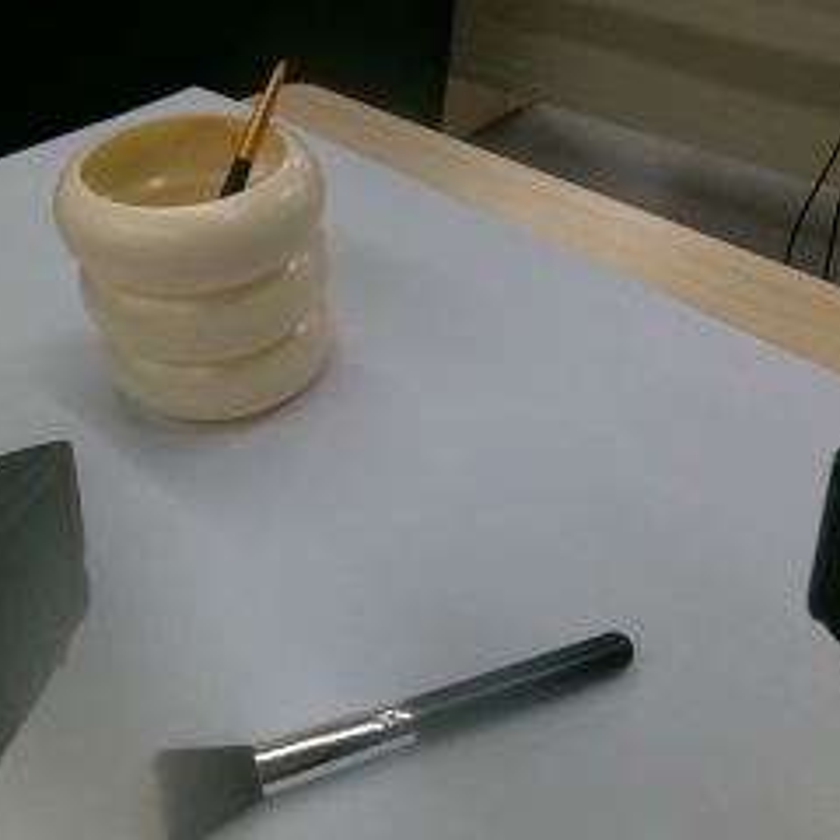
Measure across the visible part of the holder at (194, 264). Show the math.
Physical size ≈ 12.6 cm
Edge pixels: (183, 117), (205, 421)
Size in the image = √((205 - 183)² + (421 - 117)²) = 305 px
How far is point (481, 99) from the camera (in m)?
1.723
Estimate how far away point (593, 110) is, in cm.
144.7
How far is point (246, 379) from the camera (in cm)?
30.6
